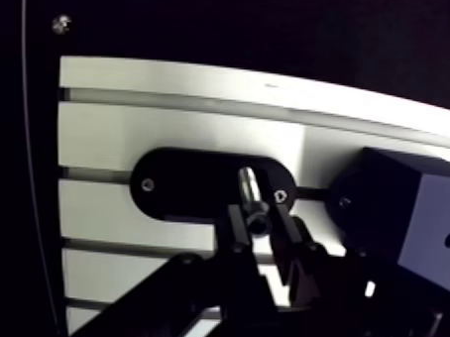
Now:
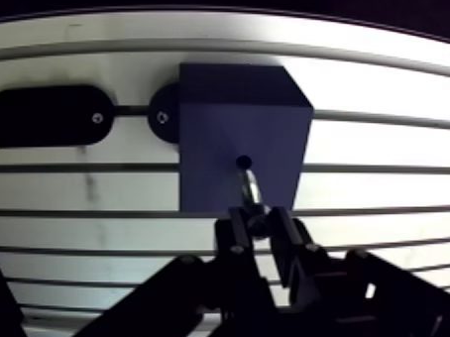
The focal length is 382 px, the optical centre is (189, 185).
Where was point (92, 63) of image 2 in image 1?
[278, 134]
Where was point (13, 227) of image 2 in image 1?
hidden
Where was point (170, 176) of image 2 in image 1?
hidden
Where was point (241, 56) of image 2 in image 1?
[411, 145]
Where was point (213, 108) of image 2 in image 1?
[441, 181]
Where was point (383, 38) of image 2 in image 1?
out of view
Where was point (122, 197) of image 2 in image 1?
hidden
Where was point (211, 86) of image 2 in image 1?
[418, 165]
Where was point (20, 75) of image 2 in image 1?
[189, 133]
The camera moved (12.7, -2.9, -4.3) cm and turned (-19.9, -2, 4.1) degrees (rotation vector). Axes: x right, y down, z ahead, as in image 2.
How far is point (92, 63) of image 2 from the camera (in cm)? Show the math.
In image 1: (278, 134)
Lens distortion: too large to triangulate
Estimated depth ≈ 25.1 cm
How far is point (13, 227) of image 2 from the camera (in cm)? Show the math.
In image 1: hidden, so can't triangulate
Estimated depth ≈ 34.0 cm
